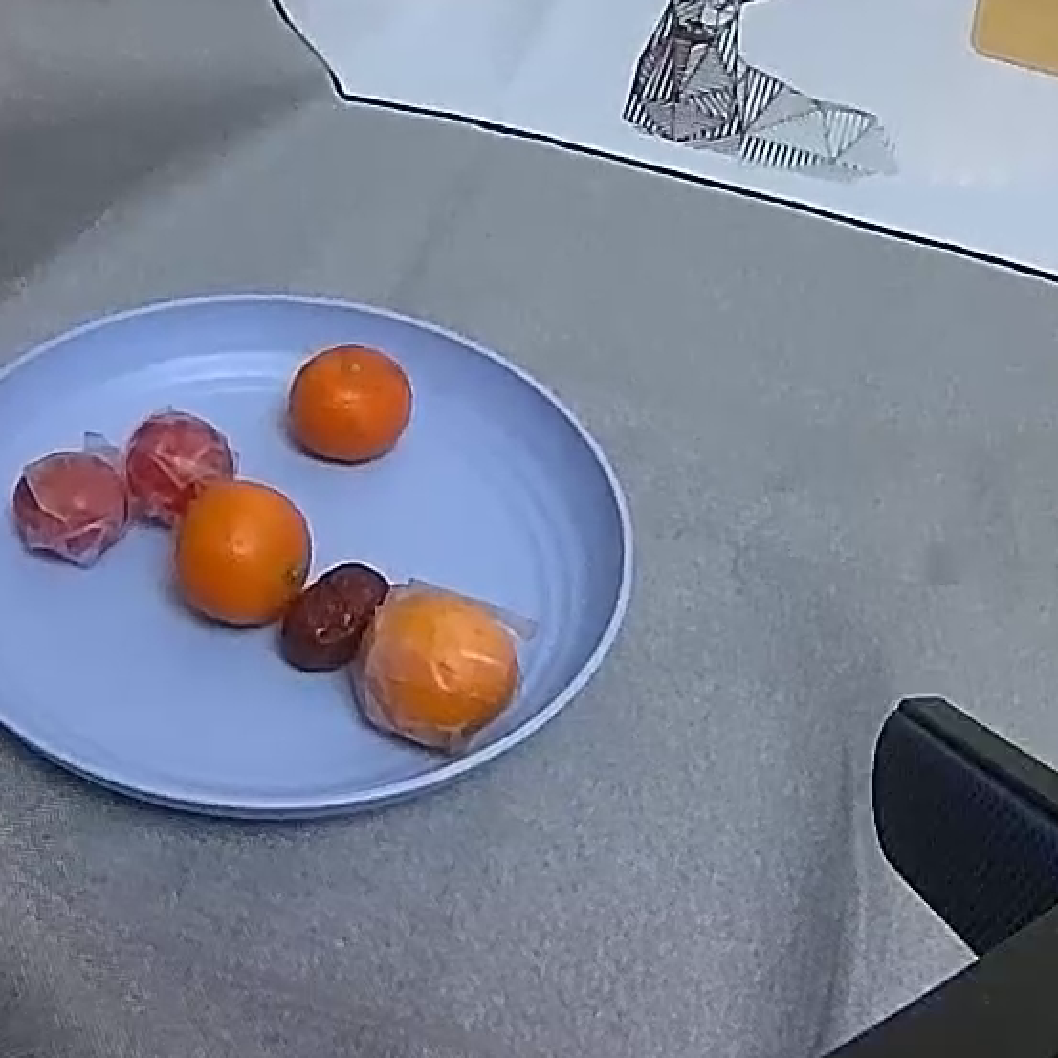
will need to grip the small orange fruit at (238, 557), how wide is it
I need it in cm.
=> 3.5 cm
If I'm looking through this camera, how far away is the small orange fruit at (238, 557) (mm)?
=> 368 mm
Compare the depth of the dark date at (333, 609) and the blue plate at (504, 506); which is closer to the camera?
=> The dark date
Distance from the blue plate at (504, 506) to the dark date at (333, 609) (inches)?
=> 3.0 in
